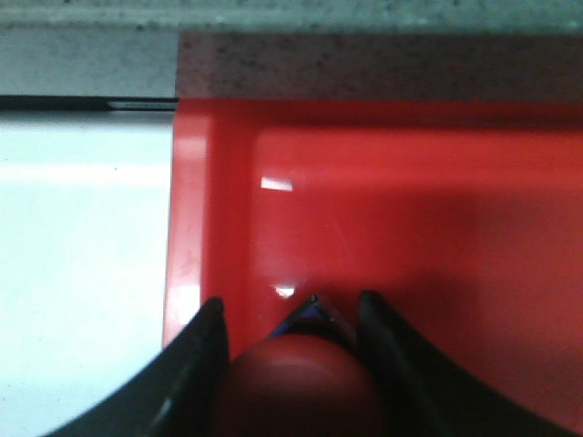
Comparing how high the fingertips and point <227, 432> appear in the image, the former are higher.
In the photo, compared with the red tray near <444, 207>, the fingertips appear lower.
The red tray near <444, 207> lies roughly 0.087 metres from the fingertips.
